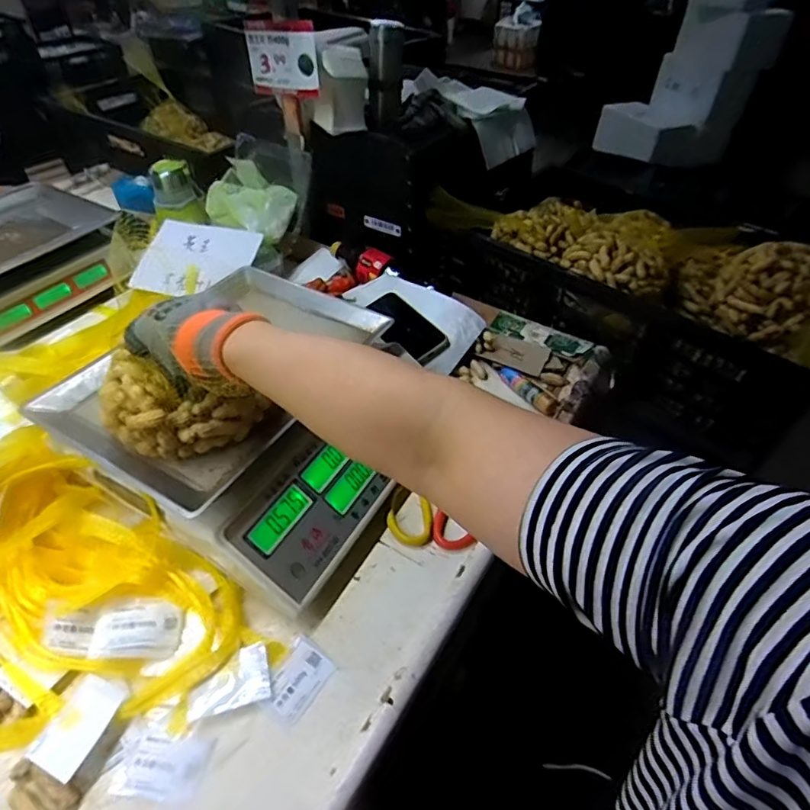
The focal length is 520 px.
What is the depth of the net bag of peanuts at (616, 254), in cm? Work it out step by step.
Opposite edges: (558, 263), (672, 262)
Actual size ≈ 19.7 cm
Size in pixels = √((672 − 558)² + (263 − 262)²) = 114 px
Distance = focal length × actual size / size in pixels = 520 × 19.7 / 114 = 89.9 cm
